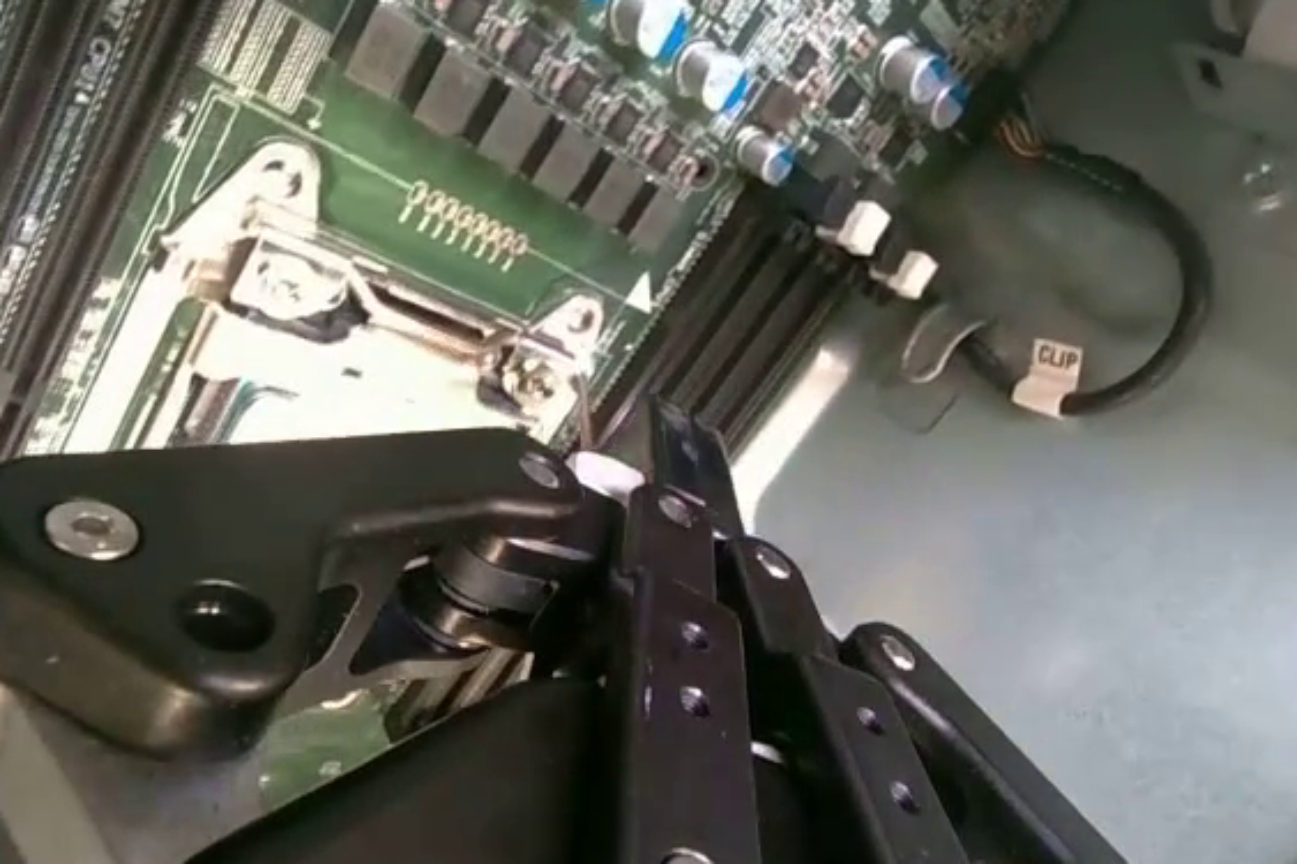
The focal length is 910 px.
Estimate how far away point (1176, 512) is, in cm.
15.4
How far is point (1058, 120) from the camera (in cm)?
17.4
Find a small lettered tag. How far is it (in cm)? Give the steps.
Position in the image: (1053, 362)
Opposite edges: (1034, 411), (1064, 344)
Size in pixels = √((1064 - 1034)² + (411 - 344)²) = 73 px
Real size ≈ 1.3 cm
Distance from the camera = focal length × real size / size in pixels = 910 × 1.3 / 73 = 16.2 cm
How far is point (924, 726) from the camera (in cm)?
10.5
